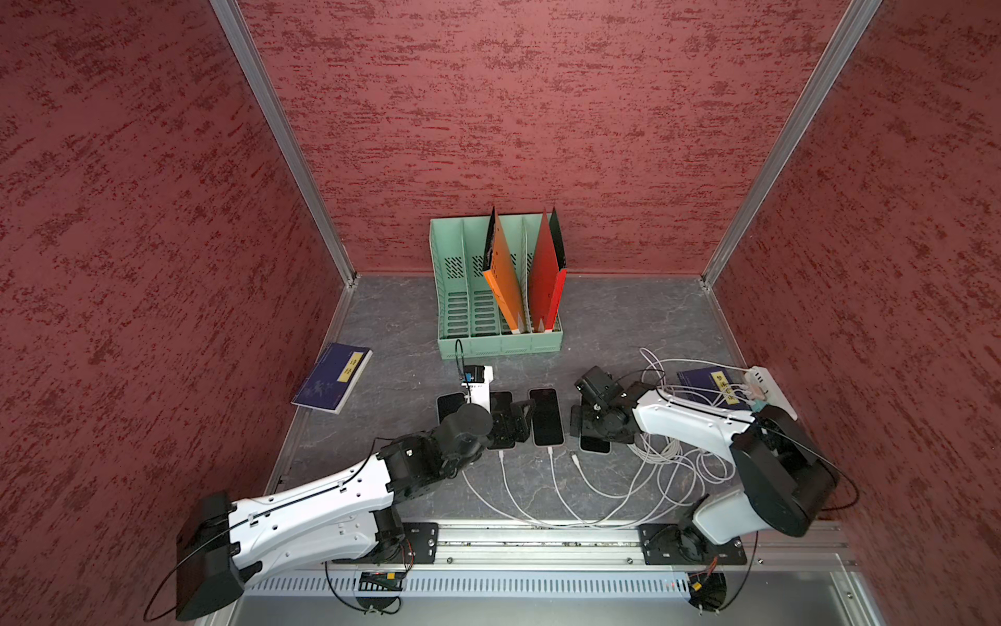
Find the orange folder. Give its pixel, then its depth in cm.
(500, 275), 85.8 cm
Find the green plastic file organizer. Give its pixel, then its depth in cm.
(472, 322), 111.2 cm
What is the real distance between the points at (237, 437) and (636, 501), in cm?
84.0
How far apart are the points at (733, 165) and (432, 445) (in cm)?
99.0
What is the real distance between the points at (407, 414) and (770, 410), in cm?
75.2
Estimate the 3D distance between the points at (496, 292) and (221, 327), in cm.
54.4
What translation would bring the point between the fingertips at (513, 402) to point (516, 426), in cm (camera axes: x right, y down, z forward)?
0.4, 1.7, -9.6
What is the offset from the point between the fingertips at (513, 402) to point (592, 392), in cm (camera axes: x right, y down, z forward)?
15.4, -2.4, -1.3
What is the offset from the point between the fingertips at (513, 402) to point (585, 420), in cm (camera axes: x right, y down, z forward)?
15.6, 5.4, 6.7
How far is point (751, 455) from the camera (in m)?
0.444
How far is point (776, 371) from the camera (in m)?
0.978
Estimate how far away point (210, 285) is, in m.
0.701
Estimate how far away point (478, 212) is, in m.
1.076
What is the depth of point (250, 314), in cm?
80.5
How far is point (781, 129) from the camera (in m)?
0.902
